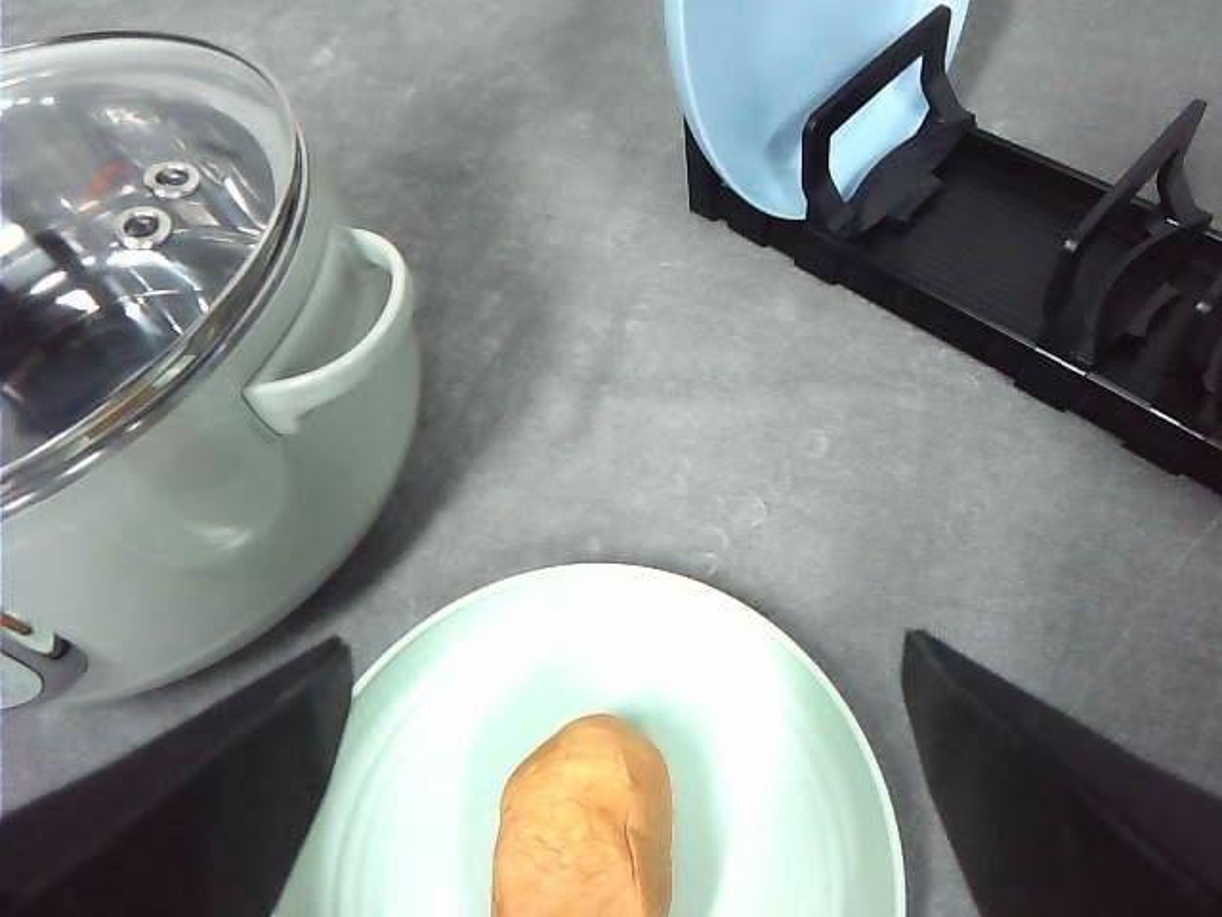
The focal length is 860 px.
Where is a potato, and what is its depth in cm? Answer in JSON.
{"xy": [583, 841], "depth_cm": 24.5}
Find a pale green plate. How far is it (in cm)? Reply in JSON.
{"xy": [787, 831], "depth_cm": 28.9}
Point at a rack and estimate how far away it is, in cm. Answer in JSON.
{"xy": [990, 253], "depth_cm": 41.2}
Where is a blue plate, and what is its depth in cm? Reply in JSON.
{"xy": [757, 65], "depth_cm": 38.8}
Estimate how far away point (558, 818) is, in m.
0.250
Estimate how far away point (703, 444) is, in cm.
38.1
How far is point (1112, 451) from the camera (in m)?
0.357
